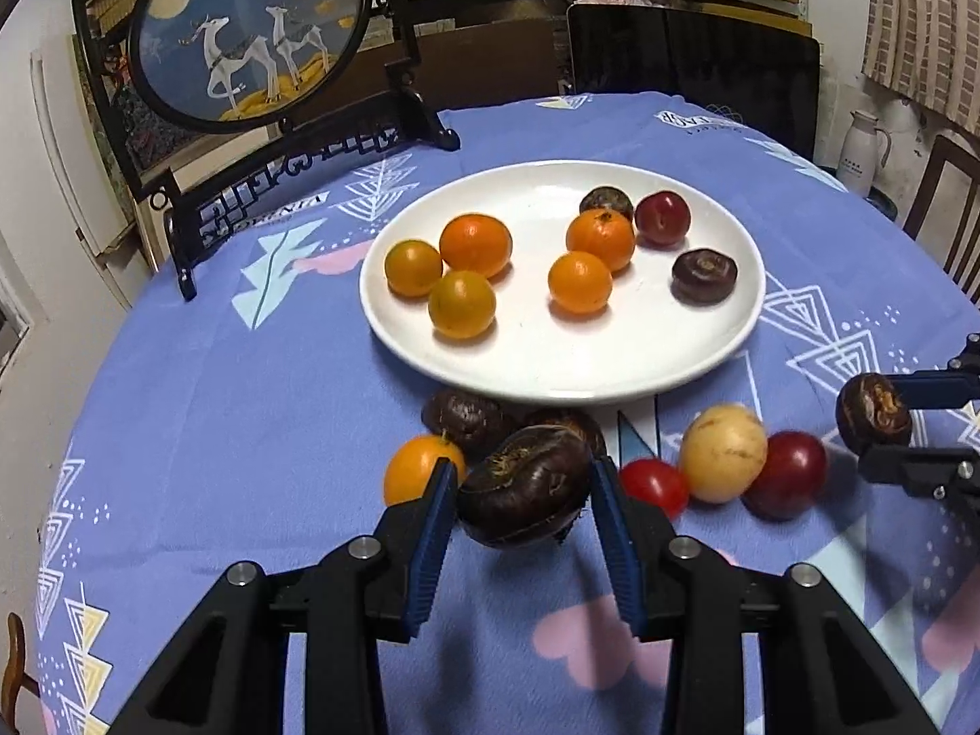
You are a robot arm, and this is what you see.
<question>If image x increased to the left instead, would the x of the white jug minus the x of the dark chestnut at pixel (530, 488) be negative or positive?</question>
<answer>negative</answer>
<question>If the dark chestnut slid steadily leftward across the picture while the white jug stayed put, would their side-to-side gap shrink at first?</question>
<answer>no</answer>
<question>If a horizontal line swept up the image from its bottom edge, which would it touch first, the white jug or the dark chestnut?</question>
<answer>the dark chestnut</answer>
<question>When painting this scene from back to front, would the white jug be painted before the dark chestnut?</question>
<answer>yes</answer>
<question>Imagine walking toward the camera from a point far beyond both objects along its line of sight. Which would you reach first, the white jug or the dark chestnut?</question>
<answer>the white jug</answer>
